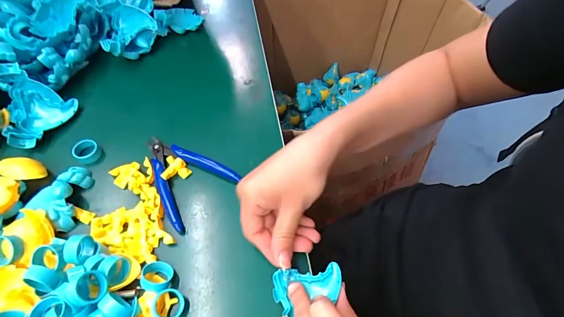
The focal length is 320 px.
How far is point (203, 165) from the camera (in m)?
0.332
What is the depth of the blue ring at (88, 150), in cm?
34.8
